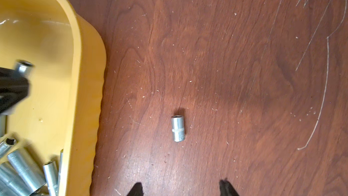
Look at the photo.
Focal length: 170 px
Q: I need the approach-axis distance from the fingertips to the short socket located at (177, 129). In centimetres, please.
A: 8 centimetres
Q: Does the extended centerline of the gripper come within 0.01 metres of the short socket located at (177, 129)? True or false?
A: False
